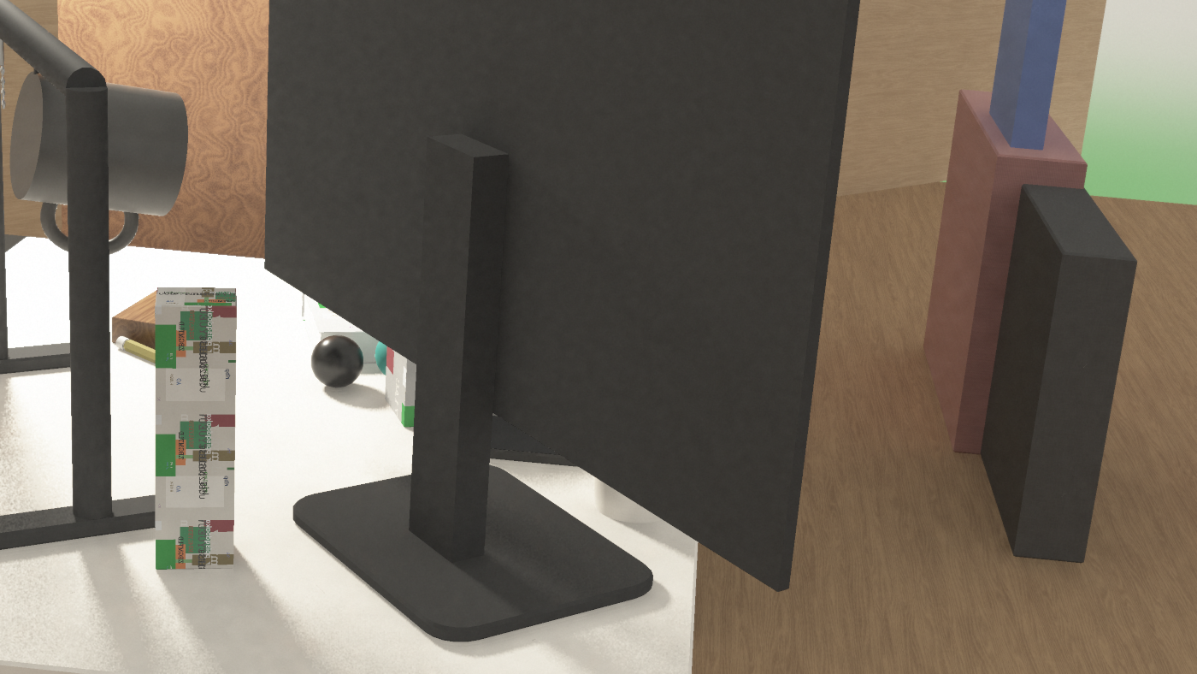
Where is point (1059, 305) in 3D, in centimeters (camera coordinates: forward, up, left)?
(313.1, 5.3, -77.8)

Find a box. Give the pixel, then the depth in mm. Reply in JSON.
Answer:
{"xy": [195, 427], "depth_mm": 1157}

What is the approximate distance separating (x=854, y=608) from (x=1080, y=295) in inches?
25.63

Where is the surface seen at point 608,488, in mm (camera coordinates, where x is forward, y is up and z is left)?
(1304, -107, -7)

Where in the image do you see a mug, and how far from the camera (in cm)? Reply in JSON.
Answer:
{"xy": [132, 153], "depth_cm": 126.0}

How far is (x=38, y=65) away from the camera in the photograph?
1.191 m

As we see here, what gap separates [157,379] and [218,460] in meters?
0.066

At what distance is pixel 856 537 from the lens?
331.3 cm

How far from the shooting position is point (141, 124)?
1264 mm

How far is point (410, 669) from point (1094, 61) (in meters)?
5.592

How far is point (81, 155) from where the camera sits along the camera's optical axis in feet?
3.738

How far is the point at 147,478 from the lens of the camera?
1.316m

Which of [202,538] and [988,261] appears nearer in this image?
[202,538]

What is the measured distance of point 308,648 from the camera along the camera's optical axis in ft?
3.621

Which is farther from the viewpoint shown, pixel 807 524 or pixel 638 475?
pixel 807 524

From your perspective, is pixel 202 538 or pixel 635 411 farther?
pixel 202 538

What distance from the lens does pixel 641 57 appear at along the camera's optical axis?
3.319ft

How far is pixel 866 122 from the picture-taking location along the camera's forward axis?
18.503ft

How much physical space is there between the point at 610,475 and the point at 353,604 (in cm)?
19.5
